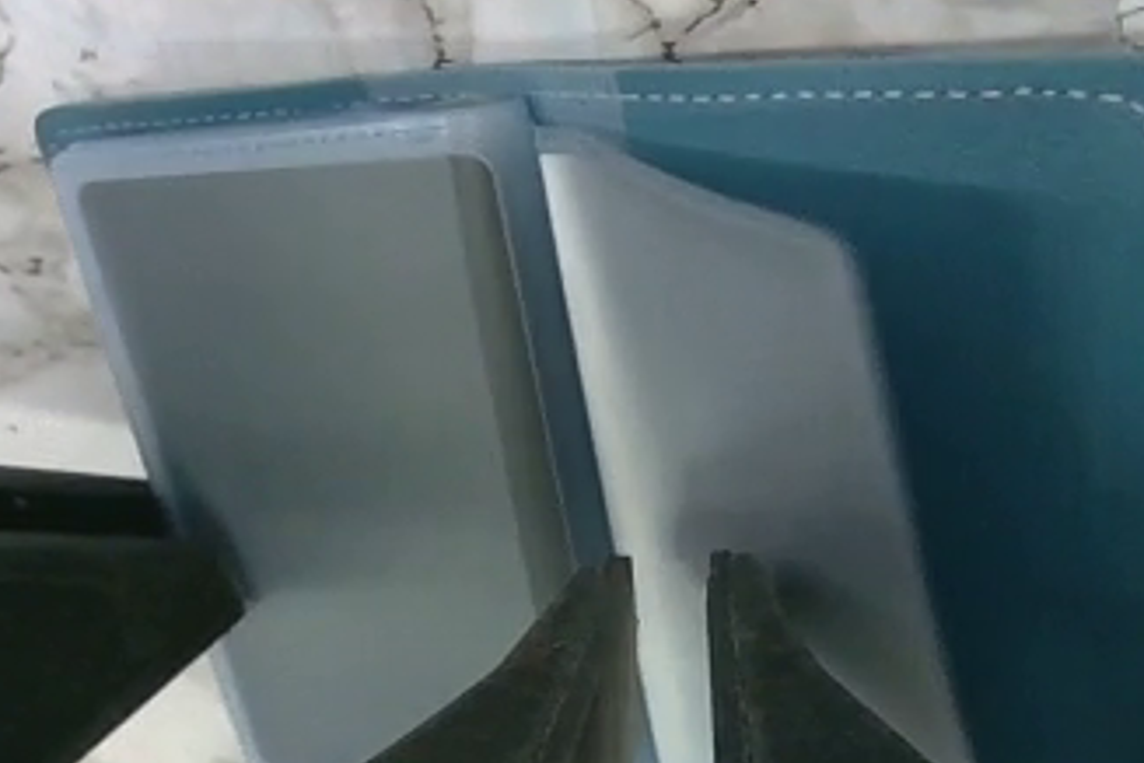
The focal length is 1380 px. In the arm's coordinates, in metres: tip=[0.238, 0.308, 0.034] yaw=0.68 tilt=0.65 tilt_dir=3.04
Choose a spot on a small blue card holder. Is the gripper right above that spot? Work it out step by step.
Small blue card holder: pixel (1016, 201)
Where the gripper would land: (691, 565)
Error right in the picture: about 0.032 m
Error up in the picture: about 0.045 m
Picture right, in the arm's axes = (cos(yaw), sin(yaw)) = (cos(0.68), sin(0.68)) = (0.778, 0.629)
Picture up, in the arm's axes = (-sin(yaw), cos(yaw)) = (-0.629, 0.778)
Move = error right * picture right + error up * picture up = 0.032 * (0.778, 0.629) + 0.045 * (-0.629, 0.778) = (-0.003, 0.055) m
Goal = tip + move = (0.238, 0.308) + (-0.003, 0.055) = (0.235, 0.363) m
Length of the move = sqrt((-0.003)^2 + 0.055^2) = 0.055 m
Lined up (within 0.02 m)? 0.055 >= 0.02, so no
